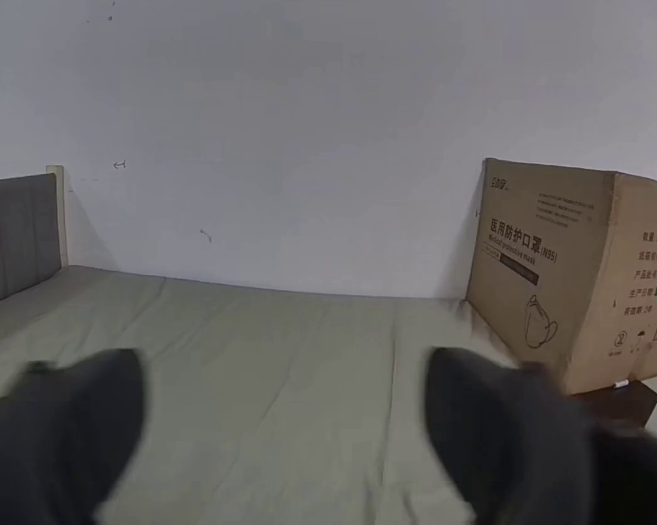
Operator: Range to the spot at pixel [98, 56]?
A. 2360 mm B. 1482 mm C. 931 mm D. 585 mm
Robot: C
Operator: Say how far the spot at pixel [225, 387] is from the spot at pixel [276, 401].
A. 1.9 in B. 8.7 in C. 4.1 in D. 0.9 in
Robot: C
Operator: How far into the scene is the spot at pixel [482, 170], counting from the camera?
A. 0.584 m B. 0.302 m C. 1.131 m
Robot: C
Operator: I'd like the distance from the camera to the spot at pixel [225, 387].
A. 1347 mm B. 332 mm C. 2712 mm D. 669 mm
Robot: D
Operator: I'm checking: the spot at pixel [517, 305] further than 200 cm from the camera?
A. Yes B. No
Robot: B
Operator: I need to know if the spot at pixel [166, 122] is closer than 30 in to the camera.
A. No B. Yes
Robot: A
